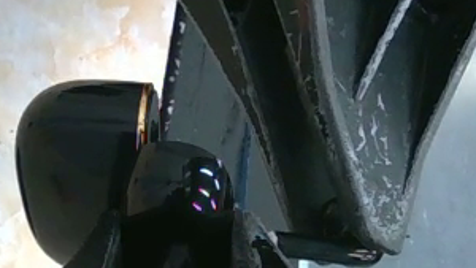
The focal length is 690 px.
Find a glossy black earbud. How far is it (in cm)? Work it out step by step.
Pixel: (181, 197)
Opposite edges: (122, 234), (229, 241)
Apparent span = sqrt((229 - 122)**2 + (241 - 234)**2) = 107 px
Real span ~ 2.1 cm
Depth = focal length * real span / apparent span = 690 * 2.1 / 107 = 13.5 cm
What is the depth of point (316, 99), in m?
0.16
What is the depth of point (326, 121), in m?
0.16
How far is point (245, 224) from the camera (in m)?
0.14
